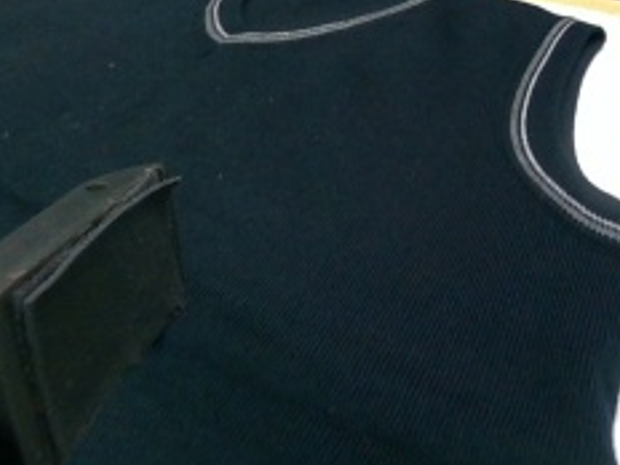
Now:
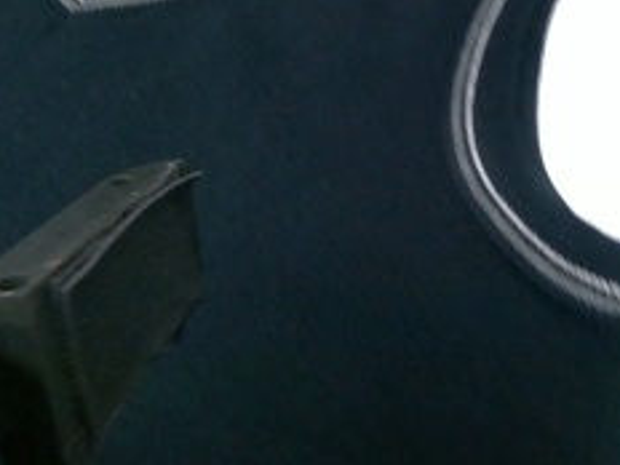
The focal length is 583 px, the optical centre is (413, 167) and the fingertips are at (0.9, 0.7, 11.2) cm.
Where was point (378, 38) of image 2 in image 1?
[452, 77]
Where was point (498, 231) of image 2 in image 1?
[546, 195]
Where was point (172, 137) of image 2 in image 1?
[302, 128]
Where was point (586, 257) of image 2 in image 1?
[608, 212]
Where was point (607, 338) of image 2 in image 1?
out of view
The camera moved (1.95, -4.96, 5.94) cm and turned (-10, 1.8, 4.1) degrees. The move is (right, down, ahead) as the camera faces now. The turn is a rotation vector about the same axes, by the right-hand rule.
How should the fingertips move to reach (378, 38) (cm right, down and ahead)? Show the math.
In image 1: (452, 77)
Lens distortion: small
Without the rotation = (452, 77) rotated by (10, -1.8, -4.1) degrees = (424, -33)
Parallax in y = -33 - 38 = -71 px
Pixels from centre = -33 - 167 = -200 px
Depth = (focal length * move down - pixels from centre * move ahead) / parallax = (583 * (-4.96) - (-200) * 5.94) / (-71) = (-2891.68 - (-1188)) / (-71) = -1703.68 / (-71) = 24.0 cm
Right of the camera = (x - centre x) * depth / focal length = (378 - 413) * 24.0 / 583 = -1.4 cm
Down from the camera = (y - centre y) * depth / focal length = (38 - 167) * 24.0 / 583 = -5.3 cm
Offset = (right, down, depth) - fingertips = (-1.4, -5.3, 24.0) - (0.9, 0.7, 11.2) = (-2.3, -6.0, 12.8) cm
Would closing now pinch that exact spot? no
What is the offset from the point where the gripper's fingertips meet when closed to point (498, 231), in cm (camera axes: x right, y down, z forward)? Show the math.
In image 1: (546, 195)
Lens distortion: small
Without the rotation = (546, 195) rotated by (10, -1.8, -4.1) degrees = (526, 84)
Parallax in y = 84 - 231 = -147 px
Pixels from centre = 84 - 167 = -83 px
Depth = (focal length * move down - pixels from centre * move ahead) / parallax = (583 * (-4.96) - (-83) * 5.94) / (-147) = (-2891.68 - (-493.02)) / (-147) = -2398.66 / (-147) = 16.3 cm
Right of the camera = (x - centre x) * depth / focal length = (498 - 413) * 16.3 / 583 = 2.4 cm
Down from the camera = (y - centre y) * depth / focal length = (231 - 167) * 16.3 / 583 = 1.8 cm
Offset = (right, down, depth) - fingertips = (2.4, 1.8, 16.3) - (0.9, 0.7, 11.2) = (1.5, 1.1, 5.1) cm
Would closing now pinch that exact spot? no
